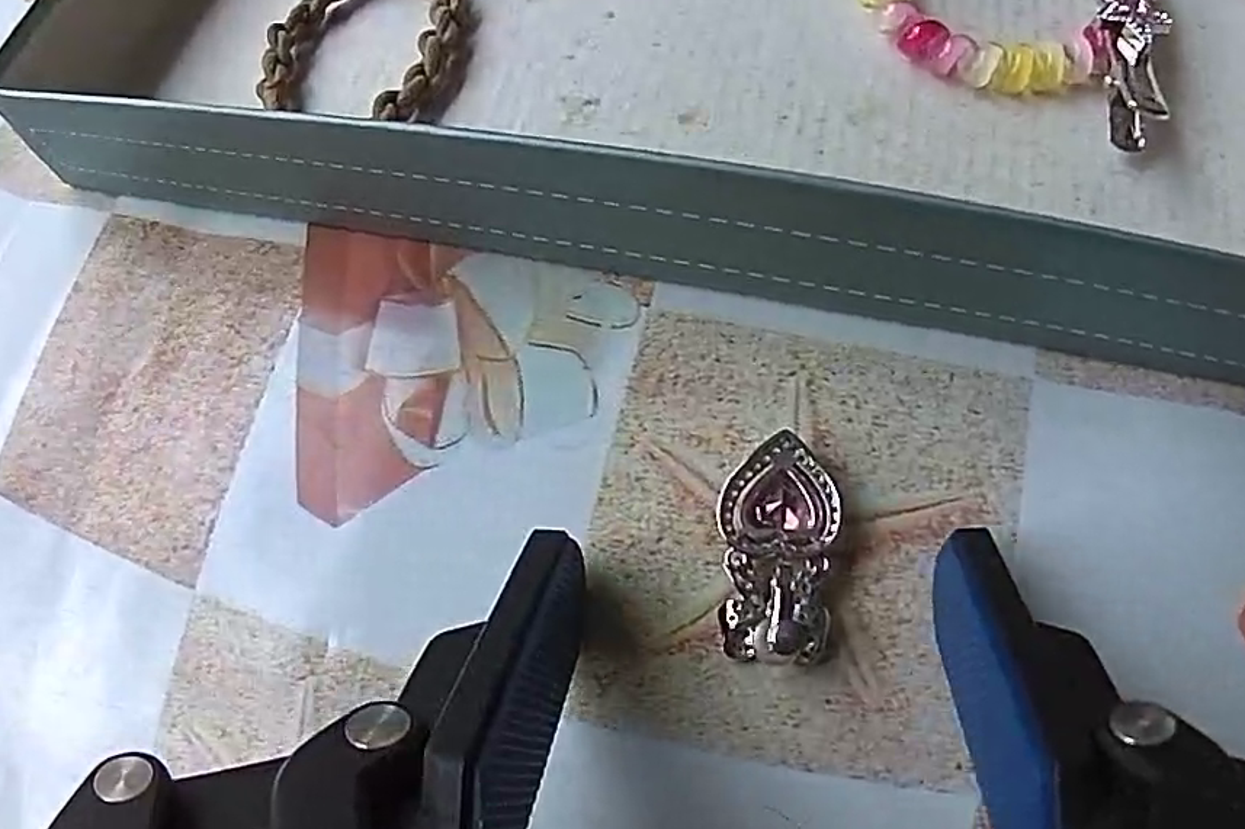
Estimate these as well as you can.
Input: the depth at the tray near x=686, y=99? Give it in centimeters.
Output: About 16.3 centimeters.
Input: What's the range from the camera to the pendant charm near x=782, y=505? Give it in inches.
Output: The pendant charm near x=782, y=505 sits about 5.0 inches away.
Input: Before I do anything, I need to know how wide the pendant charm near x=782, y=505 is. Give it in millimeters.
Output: Roughly 15 millimeters.
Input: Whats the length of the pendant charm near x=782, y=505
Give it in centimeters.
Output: 3.4 centimeters.
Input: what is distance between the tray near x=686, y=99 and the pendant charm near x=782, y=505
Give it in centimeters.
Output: I'd say 7.9 centimeters.
